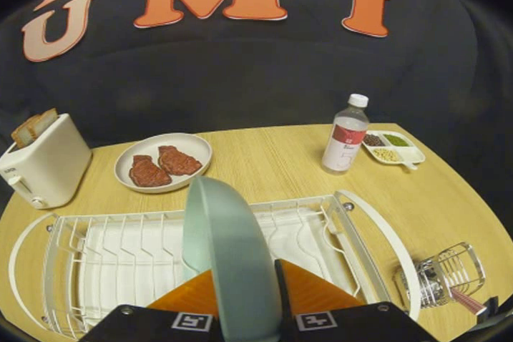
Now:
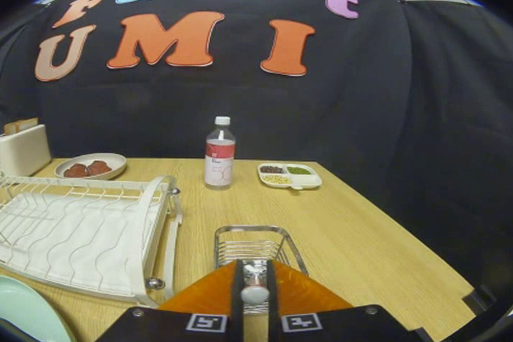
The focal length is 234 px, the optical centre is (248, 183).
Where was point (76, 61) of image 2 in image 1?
[82, 30]
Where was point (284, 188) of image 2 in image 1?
[396, 165]
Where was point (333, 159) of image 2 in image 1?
[406, 115]
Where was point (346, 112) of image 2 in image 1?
[420, 69]
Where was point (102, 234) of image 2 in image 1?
hidden
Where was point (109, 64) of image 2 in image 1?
[136, 23]
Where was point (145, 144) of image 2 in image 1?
[208, 112]
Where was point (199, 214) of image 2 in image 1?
hidden
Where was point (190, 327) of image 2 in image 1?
on the gripper
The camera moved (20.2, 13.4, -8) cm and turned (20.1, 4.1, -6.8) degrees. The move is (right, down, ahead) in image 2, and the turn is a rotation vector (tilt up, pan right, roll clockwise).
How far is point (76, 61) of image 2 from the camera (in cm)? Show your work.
Match in image 1: (82, 30)
Lens distortion: too large to triangulate
Estimated depth ≈ 52.5 cm
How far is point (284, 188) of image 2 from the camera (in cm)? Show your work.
Match in image 1: (396, 165)
Lens distortion: too large to triangulate
Estimated depth ≈ 53.0 cm
